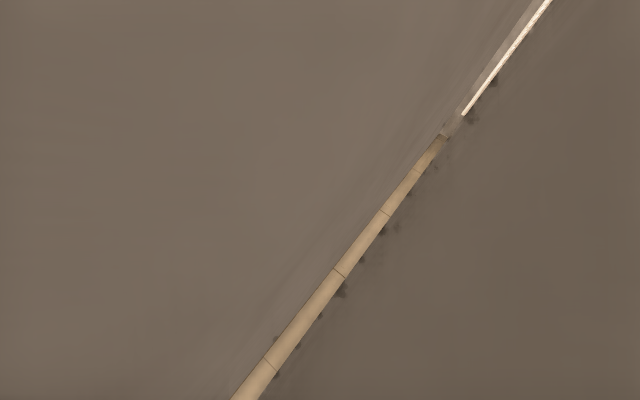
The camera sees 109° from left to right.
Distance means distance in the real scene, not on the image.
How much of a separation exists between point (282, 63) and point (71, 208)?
93 millimetres

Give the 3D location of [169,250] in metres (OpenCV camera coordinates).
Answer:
(-0.077, 0.026, 0.119)

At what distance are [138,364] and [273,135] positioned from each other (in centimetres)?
18.8

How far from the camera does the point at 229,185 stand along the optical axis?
0.126 metres

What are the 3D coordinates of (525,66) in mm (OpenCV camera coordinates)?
(237, -154, 268)

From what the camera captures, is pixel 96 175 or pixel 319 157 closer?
pixel 96 175

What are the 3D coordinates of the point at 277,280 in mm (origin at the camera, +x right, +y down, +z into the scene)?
(-68, 129, 371)

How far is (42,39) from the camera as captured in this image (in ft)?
0.157

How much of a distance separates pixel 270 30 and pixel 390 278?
0.466ft

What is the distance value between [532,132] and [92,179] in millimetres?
151

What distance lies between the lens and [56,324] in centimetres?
9.1

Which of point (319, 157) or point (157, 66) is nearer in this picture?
point (157, 66)

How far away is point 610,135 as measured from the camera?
0.045m

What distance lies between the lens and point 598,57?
7.8 centimetres

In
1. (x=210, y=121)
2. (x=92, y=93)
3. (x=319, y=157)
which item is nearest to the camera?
(x=92, y=93)

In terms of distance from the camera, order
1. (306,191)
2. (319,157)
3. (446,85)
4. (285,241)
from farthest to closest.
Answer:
(446,85) → (285,241) → (306,191) → (319,157)

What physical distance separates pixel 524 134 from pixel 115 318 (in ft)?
0.677

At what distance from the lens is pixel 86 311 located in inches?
3.91

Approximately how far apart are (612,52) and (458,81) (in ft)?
2.936

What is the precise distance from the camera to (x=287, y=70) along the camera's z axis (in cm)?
10.9

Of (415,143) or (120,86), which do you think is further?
(415,143)

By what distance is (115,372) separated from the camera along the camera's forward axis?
0.482 feet

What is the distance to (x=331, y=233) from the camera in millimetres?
537
